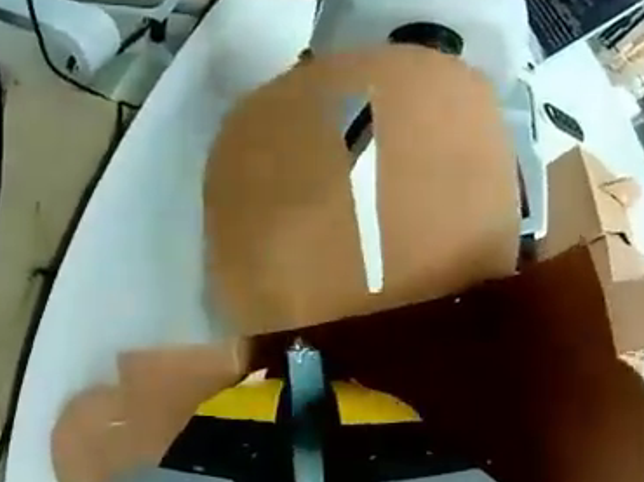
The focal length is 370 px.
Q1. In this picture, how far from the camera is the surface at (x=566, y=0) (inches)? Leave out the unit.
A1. 17.0

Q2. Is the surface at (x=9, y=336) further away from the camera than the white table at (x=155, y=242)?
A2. yep

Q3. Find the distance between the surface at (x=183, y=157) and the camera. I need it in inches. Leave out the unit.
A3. 8.1

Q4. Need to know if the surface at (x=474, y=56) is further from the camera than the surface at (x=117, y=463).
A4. nope

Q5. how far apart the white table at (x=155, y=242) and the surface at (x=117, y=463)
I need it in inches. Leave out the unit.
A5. 4.7

